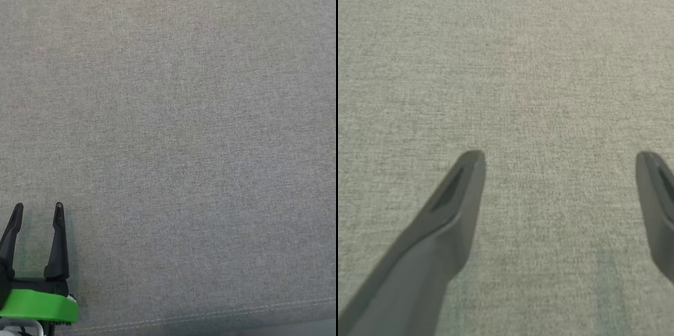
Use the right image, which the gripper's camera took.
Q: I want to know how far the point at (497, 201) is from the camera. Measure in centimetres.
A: 14.0
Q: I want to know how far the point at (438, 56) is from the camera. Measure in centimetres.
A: 19.1
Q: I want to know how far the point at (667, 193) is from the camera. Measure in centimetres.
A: 9.0
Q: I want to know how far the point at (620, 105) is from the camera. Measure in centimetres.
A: 17.3
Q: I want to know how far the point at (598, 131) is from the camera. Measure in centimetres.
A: 16.2
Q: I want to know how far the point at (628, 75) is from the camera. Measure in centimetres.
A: 18.8
